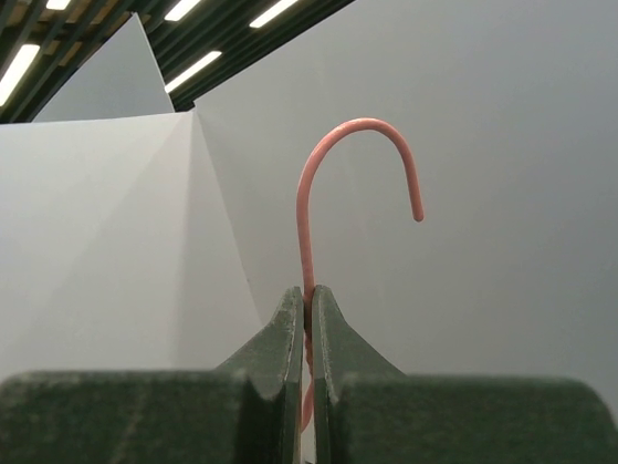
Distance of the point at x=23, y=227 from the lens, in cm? 78.7 centimeters
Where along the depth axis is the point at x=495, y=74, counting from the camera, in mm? 619 millimeters
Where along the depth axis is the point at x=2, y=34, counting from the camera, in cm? 264.3 centimeters
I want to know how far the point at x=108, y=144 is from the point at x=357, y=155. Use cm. 52.2 centimeters
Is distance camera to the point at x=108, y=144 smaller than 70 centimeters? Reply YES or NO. NO
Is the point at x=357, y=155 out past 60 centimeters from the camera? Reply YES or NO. YES
